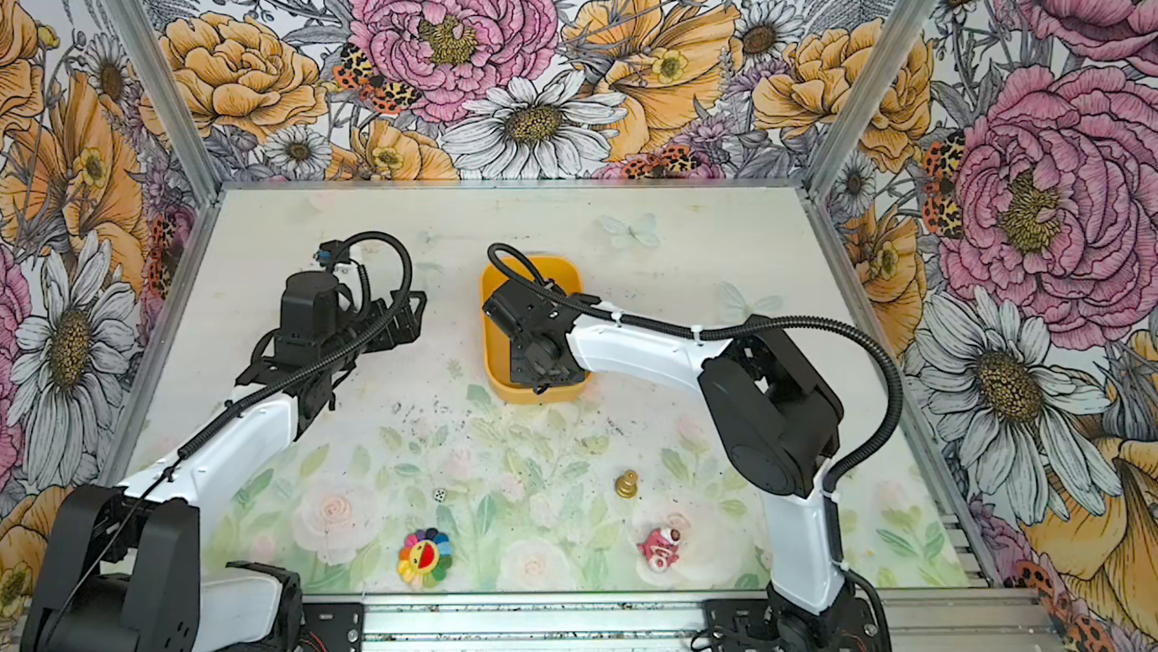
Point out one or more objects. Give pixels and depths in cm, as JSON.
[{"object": "pink strawberry toy", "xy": [661, 549], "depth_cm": 77.6}, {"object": "rainbow flower toy", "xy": [425, 555], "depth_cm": 80.0}, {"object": "small gold bell", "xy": [626, 486], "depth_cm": 85.0}]
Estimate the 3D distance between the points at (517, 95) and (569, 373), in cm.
51.0
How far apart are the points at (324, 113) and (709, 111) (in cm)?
69.7
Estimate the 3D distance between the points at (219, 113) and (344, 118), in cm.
22.1
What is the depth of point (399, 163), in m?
1.25
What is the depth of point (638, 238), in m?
1.16
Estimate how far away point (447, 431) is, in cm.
92.4
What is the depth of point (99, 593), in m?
0.43
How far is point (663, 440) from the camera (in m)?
0.92
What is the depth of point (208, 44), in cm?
104.3
